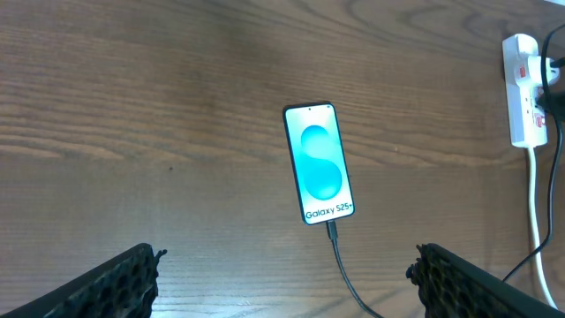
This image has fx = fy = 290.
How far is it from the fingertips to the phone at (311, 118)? Right now, the phone is 311 mm from the gripper tips.
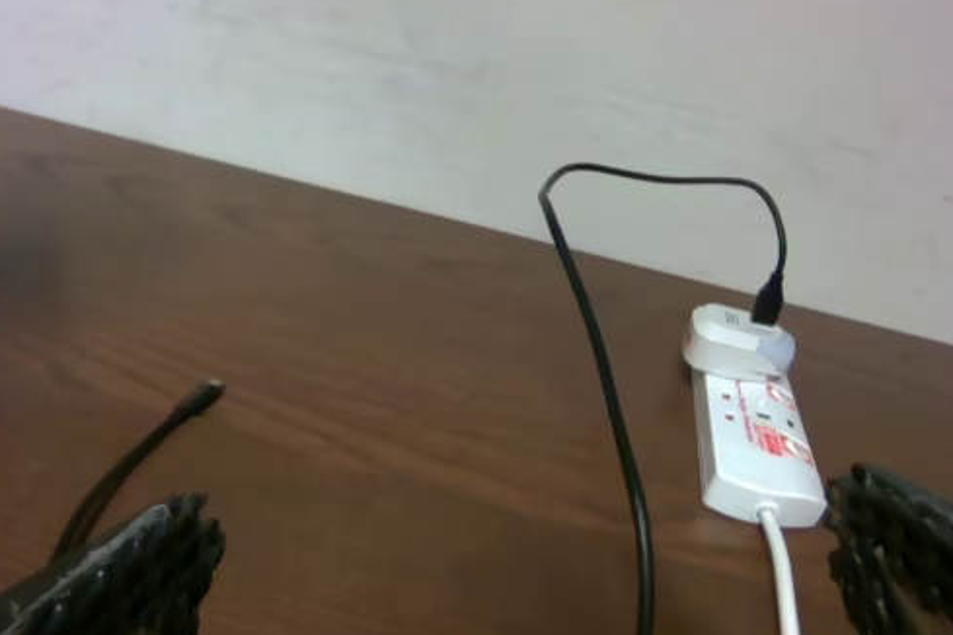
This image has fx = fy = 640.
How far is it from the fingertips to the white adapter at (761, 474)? Right now, the white adapter at (761, 474) is 291 mm from the gripper tips.
